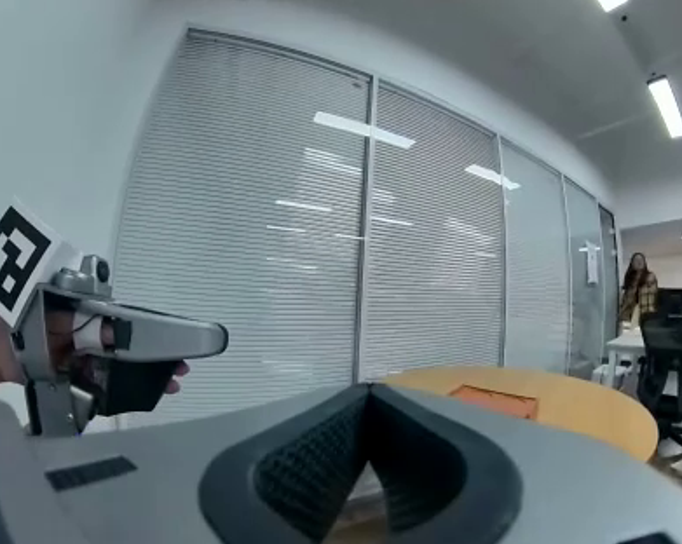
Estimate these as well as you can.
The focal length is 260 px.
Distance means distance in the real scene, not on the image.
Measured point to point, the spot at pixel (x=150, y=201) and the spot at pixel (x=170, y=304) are 0.4 m apart.
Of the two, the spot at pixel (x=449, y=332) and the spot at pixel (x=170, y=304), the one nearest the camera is the spot at pixel (x=170, y=304).
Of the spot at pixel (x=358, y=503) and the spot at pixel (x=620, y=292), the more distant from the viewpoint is the spot at pixel (x=620, y=292).
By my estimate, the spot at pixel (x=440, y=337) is 1.4 m from the camera.
